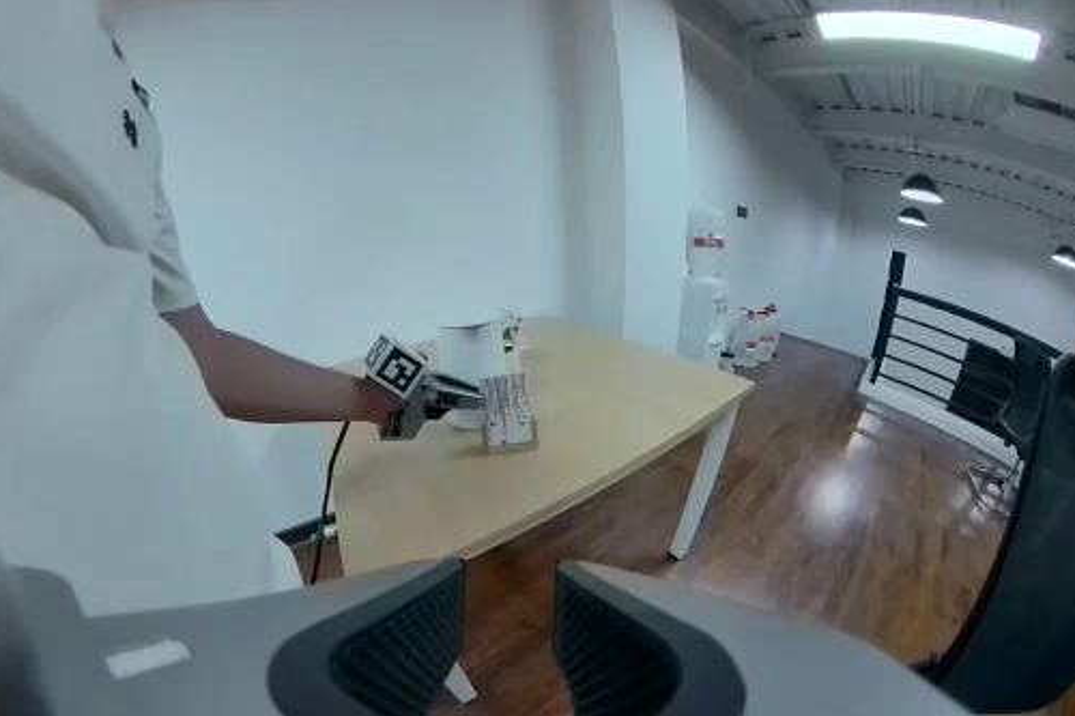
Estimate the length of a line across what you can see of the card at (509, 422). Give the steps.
Physical size ≈ 13.9 cm
Edge pixels: (507, 373), (511, 450)
Size in pixels = √((511 - 507)² + (450 - 373)²) = 77 px
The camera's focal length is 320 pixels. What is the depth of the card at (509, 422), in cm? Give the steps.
Distance from the camera = focal length × physical size / size in pixels = 320 × 13.9 / 77 = 57.8 cm
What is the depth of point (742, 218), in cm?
196.2
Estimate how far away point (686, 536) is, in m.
1.018
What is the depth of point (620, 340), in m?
1.056
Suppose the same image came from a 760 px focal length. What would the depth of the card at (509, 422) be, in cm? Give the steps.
Distance from the camera = focal length × physical size / size in pixels = 760 × 13.9 / 77 = 137.2 cm
